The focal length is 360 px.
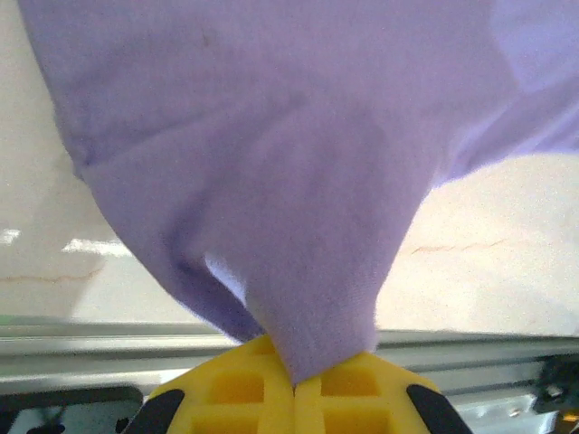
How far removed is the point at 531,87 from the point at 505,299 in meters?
0.180

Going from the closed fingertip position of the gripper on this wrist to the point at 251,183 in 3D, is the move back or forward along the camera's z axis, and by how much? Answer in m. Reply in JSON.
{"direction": "forward", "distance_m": 0.073}

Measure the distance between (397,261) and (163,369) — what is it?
6.42 inches

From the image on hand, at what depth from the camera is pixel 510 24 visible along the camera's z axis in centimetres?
21.7

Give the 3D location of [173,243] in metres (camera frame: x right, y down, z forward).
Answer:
(-0.051, 0.012, 0.157)

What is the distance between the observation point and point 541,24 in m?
0.224

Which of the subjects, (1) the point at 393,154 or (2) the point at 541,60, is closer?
(1) the point at 393,154

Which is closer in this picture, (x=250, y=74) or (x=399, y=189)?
(x=250, y=74)

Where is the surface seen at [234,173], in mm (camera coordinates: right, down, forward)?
(-26, -20, 166)

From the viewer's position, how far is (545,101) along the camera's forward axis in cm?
24.1

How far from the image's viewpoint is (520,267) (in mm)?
306

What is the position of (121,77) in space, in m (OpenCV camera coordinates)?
(-0.068, -0.057, 0.143)

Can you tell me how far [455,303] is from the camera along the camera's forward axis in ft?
0.936

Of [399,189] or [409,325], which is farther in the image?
[409,325]

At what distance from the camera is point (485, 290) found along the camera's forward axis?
0.971 ft

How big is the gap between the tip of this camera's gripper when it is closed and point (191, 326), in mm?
123

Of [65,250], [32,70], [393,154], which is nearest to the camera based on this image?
[32,70]

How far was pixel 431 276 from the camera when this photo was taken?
0.865 ft

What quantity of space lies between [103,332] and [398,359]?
20.8 cm

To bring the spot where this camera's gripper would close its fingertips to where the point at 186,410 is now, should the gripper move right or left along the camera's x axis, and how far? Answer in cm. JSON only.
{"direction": "left", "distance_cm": 1.9}

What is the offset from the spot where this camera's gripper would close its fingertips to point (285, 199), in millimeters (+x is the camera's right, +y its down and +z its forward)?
(-4, -43, 72)

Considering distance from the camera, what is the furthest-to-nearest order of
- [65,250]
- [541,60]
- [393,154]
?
[541,60], [393,154], [65,250]

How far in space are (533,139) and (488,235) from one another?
0.250 ft

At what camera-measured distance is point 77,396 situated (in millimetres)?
186

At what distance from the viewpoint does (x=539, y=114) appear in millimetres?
240

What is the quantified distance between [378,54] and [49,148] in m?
0.164

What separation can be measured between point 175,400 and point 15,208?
0.135 meters
